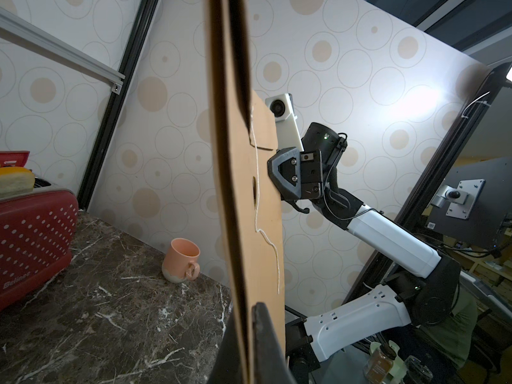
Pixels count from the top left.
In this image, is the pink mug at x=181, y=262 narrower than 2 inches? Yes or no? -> No
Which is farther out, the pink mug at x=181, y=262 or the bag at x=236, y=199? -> The pink mug
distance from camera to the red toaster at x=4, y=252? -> 0.329 meters
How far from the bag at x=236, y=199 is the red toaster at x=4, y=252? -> 0.454 meters
